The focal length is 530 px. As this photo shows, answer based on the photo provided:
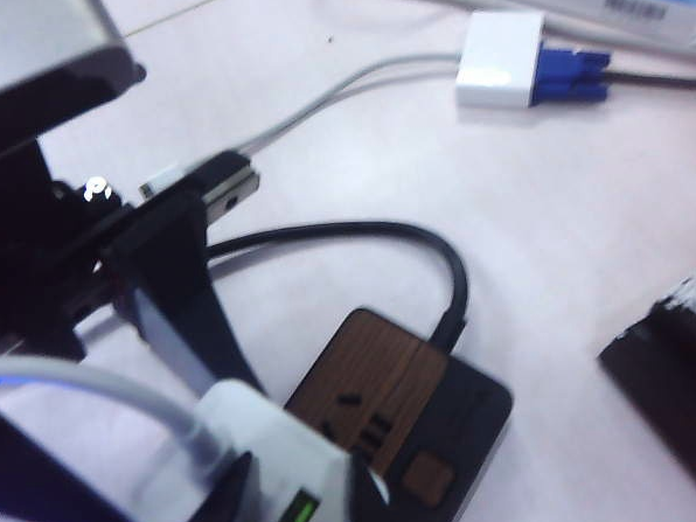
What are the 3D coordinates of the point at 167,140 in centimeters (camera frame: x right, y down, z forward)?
(-11.2, -7.5, 33.0)

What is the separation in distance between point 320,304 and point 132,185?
0.146 meters

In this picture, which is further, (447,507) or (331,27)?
(331,27)

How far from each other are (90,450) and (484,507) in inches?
6.97

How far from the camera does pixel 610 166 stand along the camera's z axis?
263 mm

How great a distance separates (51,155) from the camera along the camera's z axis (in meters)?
0.344

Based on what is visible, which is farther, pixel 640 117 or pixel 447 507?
pixel 640 117

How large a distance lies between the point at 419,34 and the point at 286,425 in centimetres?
27.9

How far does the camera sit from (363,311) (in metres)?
0.220

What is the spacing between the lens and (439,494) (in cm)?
18.3

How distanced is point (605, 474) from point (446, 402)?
6.8 centimetres

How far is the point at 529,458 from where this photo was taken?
211 mm

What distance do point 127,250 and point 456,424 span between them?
0.125 meters

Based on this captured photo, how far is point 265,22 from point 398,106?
12.6cm

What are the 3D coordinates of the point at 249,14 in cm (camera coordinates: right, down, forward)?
(-6.9, -17.2, 37.1)

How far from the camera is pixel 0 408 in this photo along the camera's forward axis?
27.0cm

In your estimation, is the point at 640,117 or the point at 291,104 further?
the point at 291,104

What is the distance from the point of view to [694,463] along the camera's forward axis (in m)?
0.186

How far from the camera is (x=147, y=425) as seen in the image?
24.9 centimetres

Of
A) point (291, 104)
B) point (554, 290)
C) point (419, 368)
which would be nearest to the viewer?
point (419, 368)

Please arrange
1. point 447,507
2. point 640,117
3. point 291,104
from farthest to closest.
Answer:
1. point 291,104
2. point 640,117
3. point 447,507

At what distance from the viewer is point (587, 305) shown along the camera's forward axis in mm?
234

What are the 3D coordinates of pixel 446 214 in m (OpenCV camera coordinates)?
(0.050, -0.024, 0.269)
